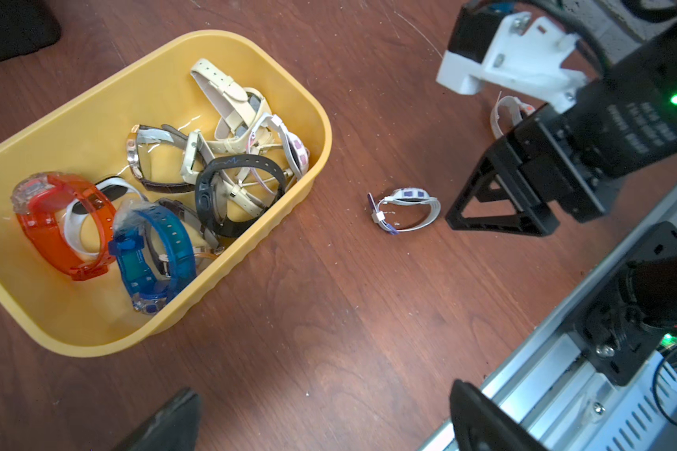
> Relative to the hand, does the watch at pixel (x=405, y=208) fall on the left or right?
right
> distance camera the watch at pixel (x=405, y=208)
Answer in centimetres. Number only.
28.0
